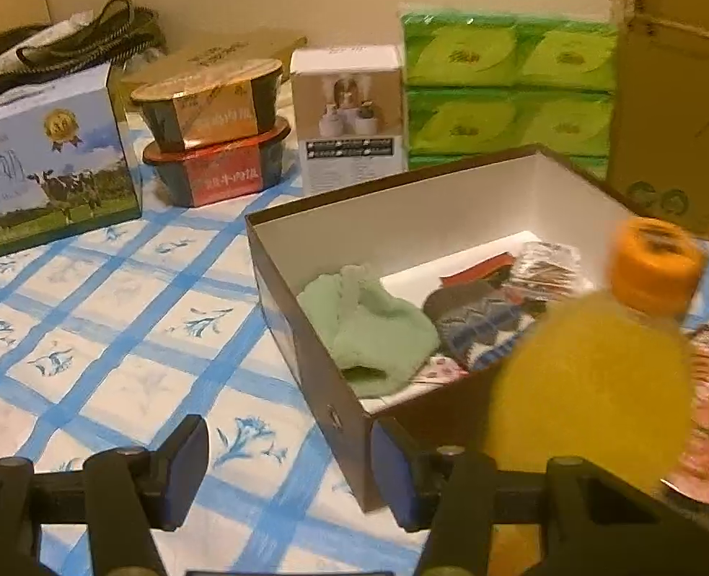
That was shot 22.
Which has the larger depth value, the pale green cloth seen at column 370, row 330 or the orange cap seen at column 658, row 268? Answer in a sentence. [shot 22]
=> The pale green cloth is more distant.
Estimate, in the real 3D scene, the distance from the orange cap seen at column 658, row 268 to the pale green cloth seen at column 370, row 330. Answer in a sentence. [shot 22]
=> It comes to 0.331 m.
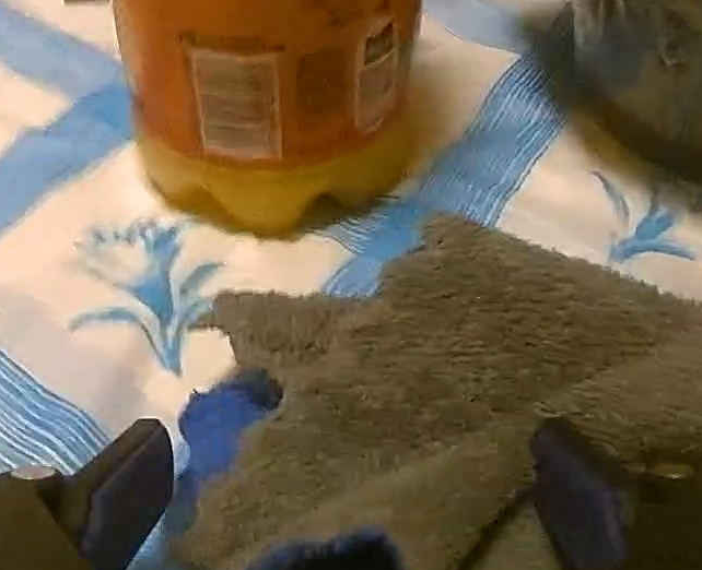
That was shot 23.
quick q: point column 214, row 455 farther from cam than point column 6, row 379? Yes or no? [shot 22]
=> no
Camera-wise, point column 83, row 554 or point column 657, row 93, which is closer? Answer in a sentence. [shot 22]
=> Point column 83, row 554 is nearer.
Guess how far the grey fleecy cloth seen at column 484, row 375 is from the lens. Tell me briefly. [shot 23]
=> Close to 0.151 m.
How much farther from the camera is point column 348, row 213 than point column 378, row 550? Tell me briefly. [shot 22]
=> Roughly 0.167 m farther from the camera.
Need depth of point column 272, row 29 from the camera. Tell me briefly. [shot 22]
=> About 1.230 m from the camera.
